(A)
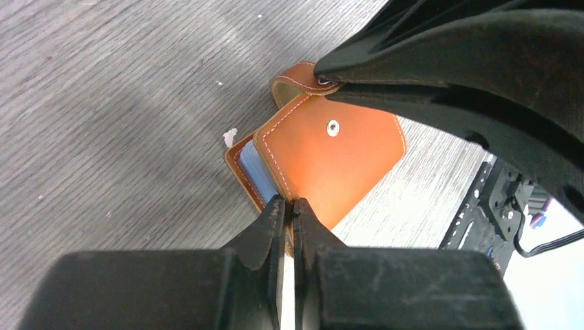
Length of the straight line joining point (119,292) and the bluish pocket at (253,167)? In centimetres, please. 11.6 centimetres
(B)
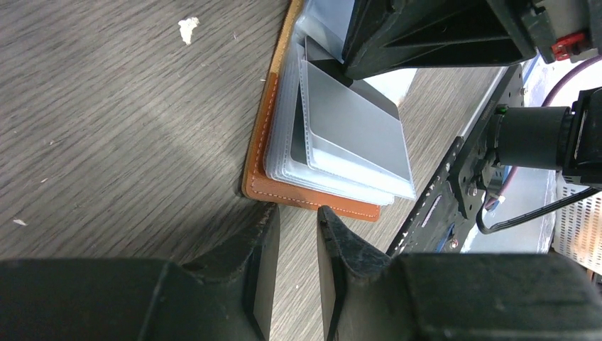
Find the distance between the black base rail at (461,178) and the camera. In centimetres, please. 28.7 centimetres
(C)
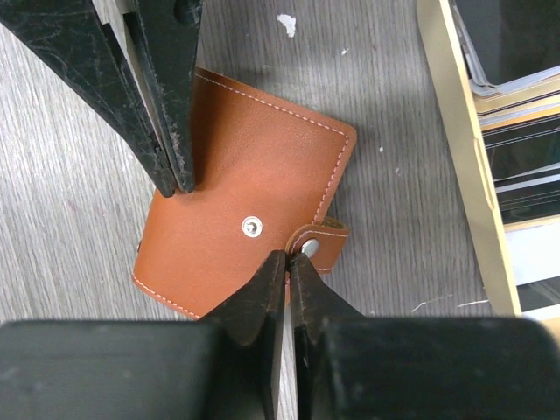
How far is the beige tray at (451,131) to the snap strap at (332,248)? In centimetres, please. 6.6 centimetres
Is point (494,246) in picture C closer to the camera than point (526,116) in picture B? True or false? True
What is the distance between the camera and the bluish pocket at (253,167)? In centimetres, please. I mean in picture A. 14.6 centimetres
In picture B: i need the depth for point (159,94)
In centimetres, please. 11.0 centimetres
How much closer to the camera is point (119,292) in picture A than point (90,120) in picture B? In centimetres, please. 6.6 centimetres
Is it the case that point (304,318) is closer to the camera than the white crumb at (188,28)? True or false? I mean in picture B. False
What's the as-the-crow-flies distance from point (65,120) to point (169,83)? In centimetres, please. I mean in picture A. 4.3 centimetres
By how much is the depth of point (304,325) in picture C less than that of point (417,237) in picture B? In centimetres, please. 18.6 centimetres
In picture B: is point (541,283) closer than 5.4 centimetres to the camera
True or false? True
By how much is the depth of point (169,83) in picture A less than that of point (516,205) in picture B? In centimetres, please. 32.7 centimetres
